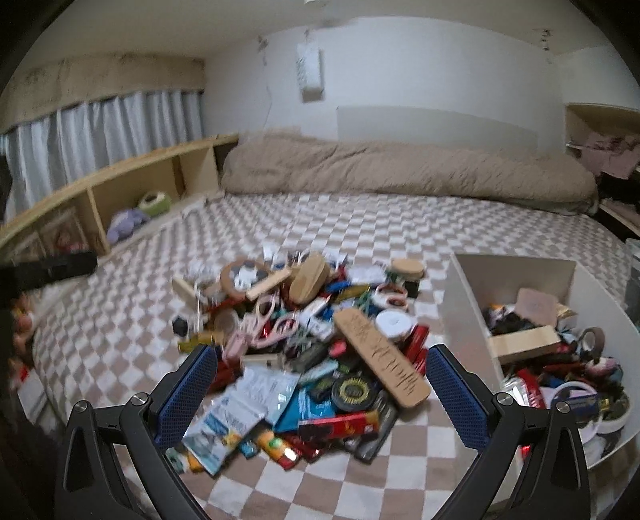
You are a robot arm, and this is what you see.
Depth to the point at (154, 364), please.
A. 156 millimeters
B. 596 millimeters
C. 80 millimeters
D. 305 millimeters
D
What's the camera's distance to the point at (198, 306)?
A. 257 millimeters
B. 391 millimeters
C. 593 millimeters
B
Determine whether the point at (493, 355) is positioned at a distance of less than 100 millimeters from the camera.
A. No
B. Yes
A
